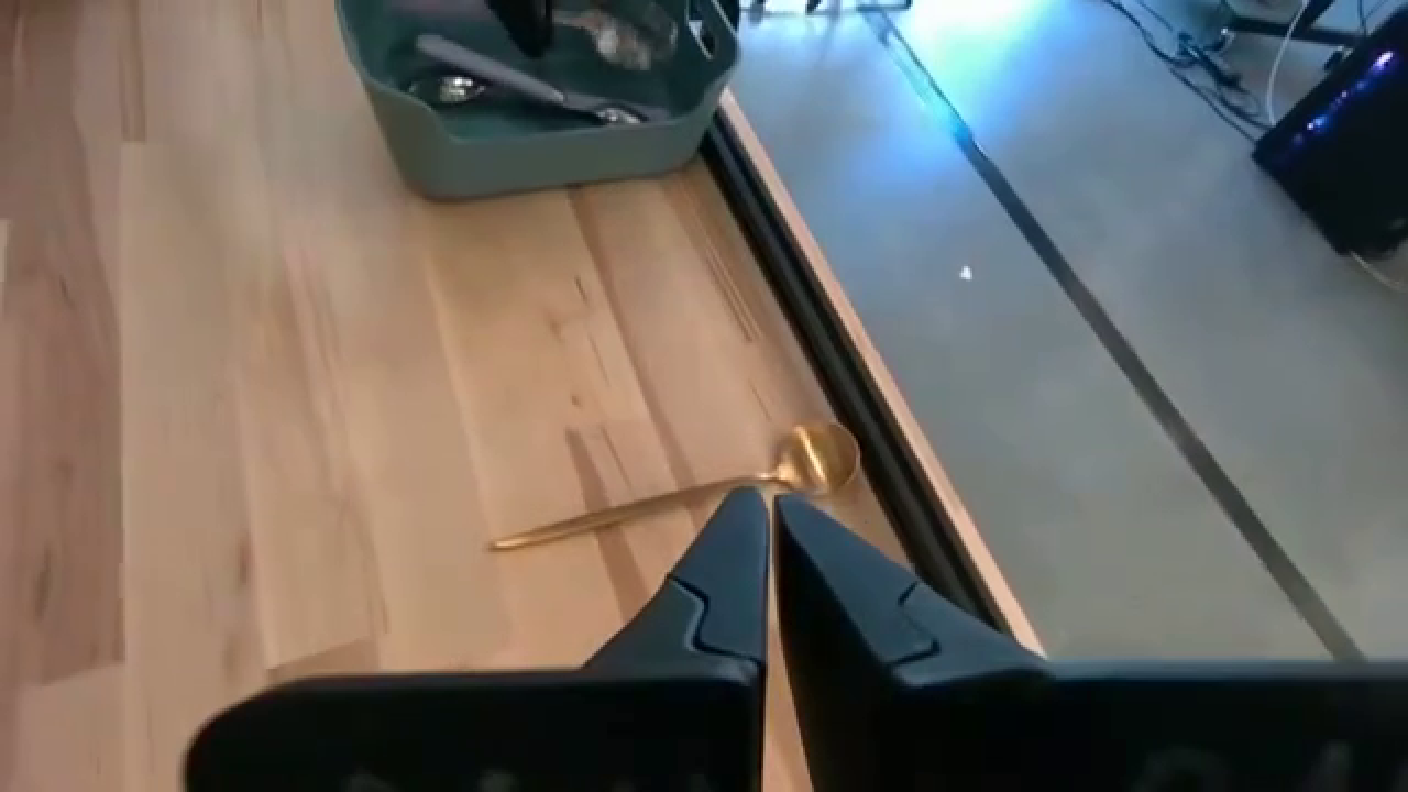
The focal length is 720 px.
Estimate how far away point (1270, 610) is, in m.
1.453
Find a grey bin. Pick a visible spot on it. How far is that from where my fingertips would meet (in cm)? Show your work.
Where the fingertips would meet: pixel (787, 517), depth: about 10.9 cm
Grey bin: pixel (476, 150), depth: about 36.7 cm
Forward = object depth - fingertip depth = 36.7 - 10.9 = 25.8 cm
Right of the fingertips: about -13.5 cm
Down from the fingertips: about -14.5 cm
Distance = sqrt(forward^2 + right^2 + down^2) = sqrt(25.8^2 + (-13.5)^2 + (-14.5)^2) = 32.5 cm
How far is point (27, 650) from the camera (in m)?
0.254
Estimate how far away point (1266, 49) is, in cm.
266.5
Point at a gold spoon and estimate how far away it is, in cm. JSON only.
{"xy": [819, 452], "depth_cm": 35.6}
